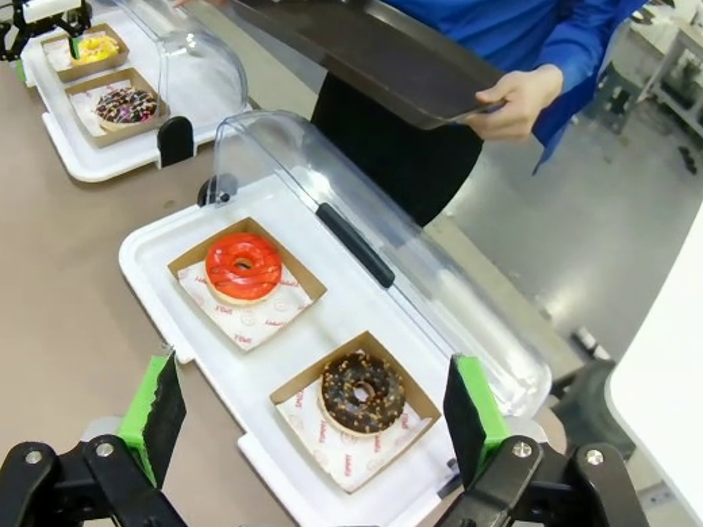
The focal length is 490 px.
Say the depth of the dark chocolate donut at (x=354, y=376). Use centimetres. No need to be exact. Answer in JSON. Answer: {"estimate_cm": 51}
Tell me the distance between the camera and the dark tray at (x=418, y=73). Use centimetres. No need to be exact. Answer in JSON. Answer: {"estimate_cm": 61}
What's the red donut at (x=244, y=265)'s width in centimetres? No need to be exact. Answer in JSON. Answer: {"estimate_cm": 9}
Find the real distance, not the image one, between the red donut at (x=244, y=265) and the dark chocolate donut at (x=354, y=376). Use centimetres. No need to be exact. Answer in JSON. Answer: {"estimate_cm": 18}
